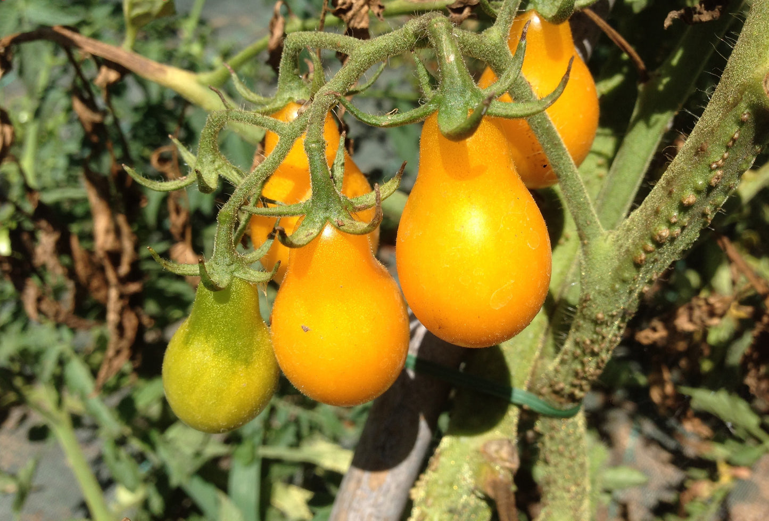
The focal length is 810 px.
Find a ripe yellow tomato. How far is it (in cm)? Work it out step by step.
Position in the image: (471, 239)
Edge pixels: (435, 114), (483, 346)
Size in pixels = sqrt((483 - 435)^2 + (346 - 114)^2) = 237 px
Real size ≈ 4.3 cm
Depth = focal length * real size / size in pixels = 810 * 4.3 / 237 = 14.7 cm
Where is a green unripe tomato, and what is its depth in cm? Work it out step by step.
Position in the image: (220, 360)
Edge pixels: (207, 431), (235, 278)
Size in pixels = sqrt((235 - 207)^2 + (431 - 278)^2) = 156 px
Real size ≈ 3.3 cm
Depth = focal length * real size / size in pixels = 810 * 3.3 / 156 = 17.1 cm
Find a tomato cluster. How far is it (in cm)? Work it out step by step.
Position in the image: (357, 295)
Edge pixels: (178, 415), (597, 110)
Size in pixels = sqrt((597 - 178)^2 + (415 - 110)^2) = 518 px
Real size ≈ 10.1 cm
Depth = focal length * real size / size in pixels = 810 * 10.1 / 518 = 15.8 cm
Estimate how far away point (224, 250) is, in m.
0.165
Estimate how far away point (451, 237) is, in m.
0.146
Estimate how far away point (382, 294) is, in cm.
16.0
